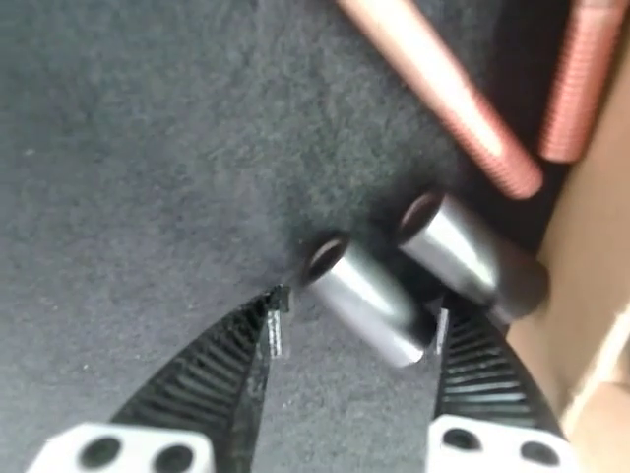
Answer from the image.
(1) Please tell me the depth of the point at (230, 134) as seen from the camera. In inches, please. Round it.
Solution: Roughly 5 inches.
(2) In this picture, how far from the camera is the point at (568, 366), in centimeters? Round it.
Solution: Estimated at 12 centimeters.
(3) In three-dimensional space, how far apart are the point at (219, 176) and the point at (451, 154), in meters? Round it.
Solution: ~0.07 meters
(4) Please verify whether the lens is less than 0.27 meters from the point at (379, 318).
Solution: Yes
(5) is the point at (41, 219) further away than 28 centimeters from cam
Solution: No
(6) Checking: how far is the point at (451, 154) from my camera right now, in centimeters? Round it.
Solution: Maybe 13 centimeters.
